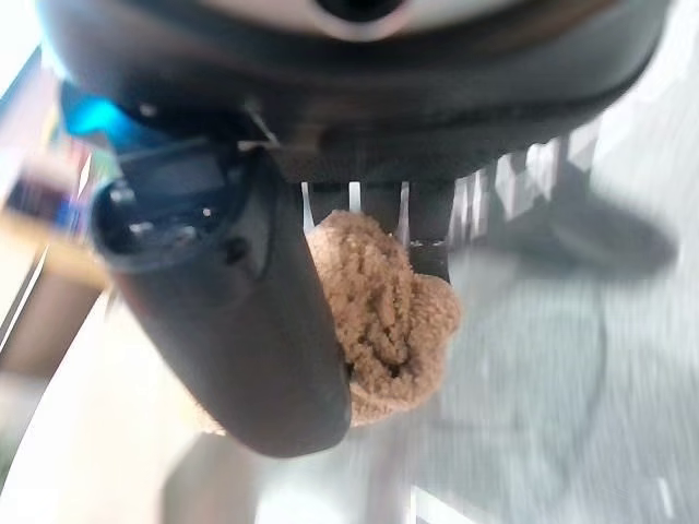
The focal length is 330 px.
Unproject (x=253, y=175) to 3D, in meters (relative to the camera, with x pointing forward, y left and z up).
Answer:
(0.052, 0.015, 0.015)

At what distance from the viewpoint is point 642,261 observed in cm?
12.1

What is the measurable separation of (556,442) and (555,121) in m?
0.12

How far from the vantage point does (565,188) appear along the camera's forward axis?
0.15m

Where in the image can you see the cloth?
[377,310]

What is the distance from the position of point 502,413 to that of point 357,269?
10.2 cm

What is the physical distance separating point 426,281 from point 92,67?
7.9cm

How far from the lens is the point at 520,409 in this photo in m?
0.13

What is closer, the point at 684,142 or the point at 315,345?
the point at 315,345

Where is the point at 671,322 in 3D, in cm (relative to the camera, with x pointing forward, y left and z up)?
(11.1, -11.0, -1.7)

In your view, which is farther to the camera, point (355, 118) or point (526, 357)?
point (526, 357)

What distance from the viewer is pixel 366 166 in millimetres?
64

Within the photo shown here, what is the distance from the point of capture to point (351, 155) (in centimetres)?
6.0

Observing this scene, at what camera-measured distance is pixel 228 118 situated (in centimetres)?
5.0

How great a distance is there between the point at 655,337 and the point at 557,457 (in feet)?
0.18

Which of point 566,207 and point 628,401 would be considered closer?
point 628,401

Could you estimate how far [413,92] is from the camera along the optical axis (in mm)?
46

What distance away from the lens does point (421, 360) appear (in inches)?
3.24
